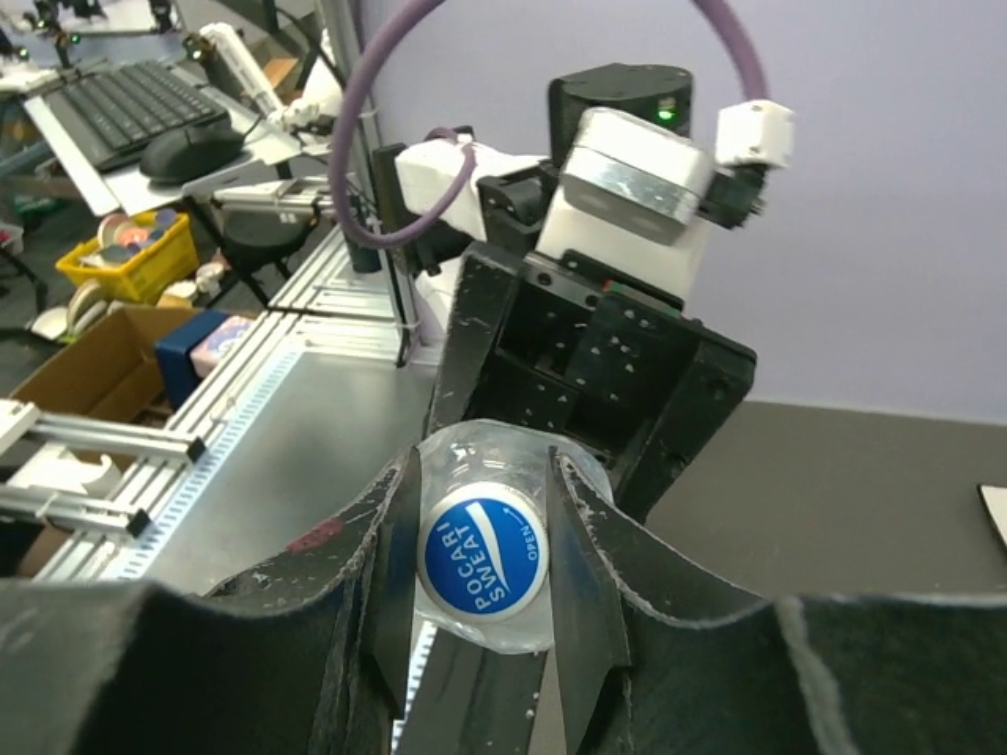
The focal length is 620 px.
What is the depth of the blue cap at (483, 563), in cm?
13.1
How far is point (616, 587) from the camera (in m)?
0.075
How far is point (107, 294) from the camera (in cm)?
242.5
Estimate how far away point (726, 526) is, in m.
0.686
